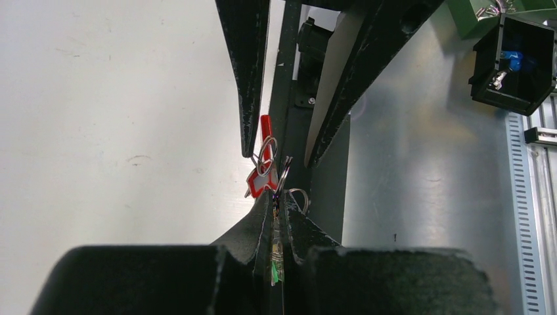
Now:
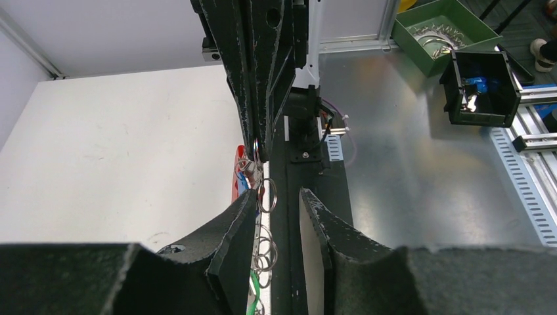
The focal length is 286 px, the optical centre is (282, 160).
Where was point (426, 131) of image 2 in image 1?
[443, 102]
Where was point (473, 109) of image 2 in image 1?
[498, 87]
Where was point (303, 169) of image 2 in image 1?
[306, 116]
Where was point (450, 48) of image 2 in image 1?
[497, 10]
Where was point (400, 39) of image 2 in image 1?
out of view
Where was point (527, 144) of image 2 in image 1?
[540, 137]
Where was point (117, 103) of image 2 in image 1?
out of view
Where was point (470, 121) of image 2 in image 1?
[493, 100]
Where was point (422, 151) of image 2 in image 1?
[432, 121]
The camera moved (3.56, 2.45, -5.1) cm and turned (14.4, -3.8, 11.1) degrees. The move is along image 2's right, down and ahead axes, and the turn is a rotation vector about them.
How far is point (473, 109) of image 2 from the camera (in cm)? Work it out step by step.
Same point in image 1: (498, 87)
Lens distortion: small
Corrected for the turn = (498, 87) rotated by (-14.4, 3.8, -11.1) degrees = (506, 117)
Shift in x = 506 - 473 = 33 px
Pixels from centre = 506 - 282 = 224 px
Depth = (focal length * move right - pixels from centre * move ahead) / shift = (286 * 3.56 - 224 * (-5.1)) / 33 = (1018.16 - (-1142.4)) / 33 = 2160.56 / 33 = 65.5 cm
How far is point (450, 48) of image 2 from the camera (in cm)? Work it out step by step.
Same point in image 1: (497, 10)
Lens distortion: small
Corrected for the turn = (497, 10) rotated by (-14.4, 3.8, -11.1) degrees = (477, 51)
Shift in x = 477 - 450 = 27 px
Pixels from centre = 477 - 282 = 195 px
Depth = (focal length * move right - pixels from centre * move ahead) / shift = (286 * 3.56 - 195 * (-5.1)) / 27 = (1018.16 - (-994.5)) / 27 = 2012.66 / 27 = 74.5 cm
